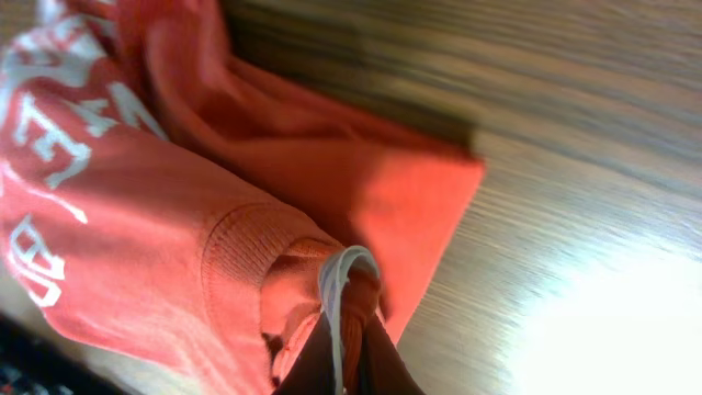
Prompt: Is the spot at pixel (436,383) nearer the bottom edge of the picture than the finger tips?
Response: Yes.

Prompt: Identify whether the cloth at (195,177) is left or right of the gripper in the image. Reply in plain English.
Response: left

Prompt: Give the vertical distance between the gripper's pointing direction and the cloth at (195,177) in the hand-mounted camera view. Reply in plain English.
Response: A correction of 26 mm up.

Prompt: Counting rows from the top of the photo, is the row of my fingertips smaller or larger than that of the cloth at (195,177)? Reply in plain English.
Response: The row number is larger for the fingertips.

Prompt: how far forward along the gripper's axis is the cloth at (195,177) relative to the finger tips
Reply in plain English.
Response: About 43 mm.

